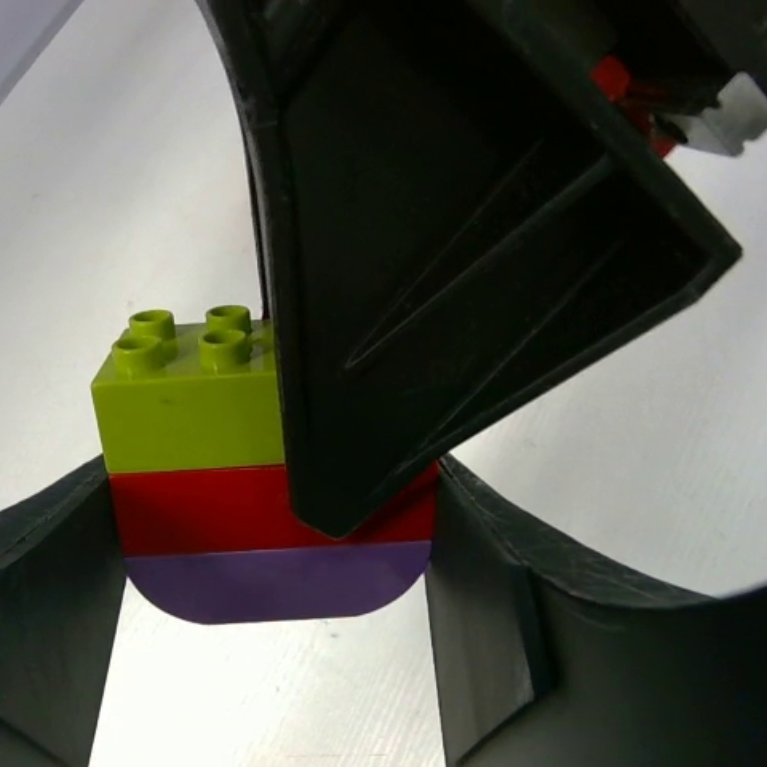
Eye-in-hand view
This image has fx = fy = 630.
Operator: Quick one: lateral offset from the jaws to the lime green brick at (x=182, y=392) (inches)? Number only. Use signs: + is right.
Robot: -0.6
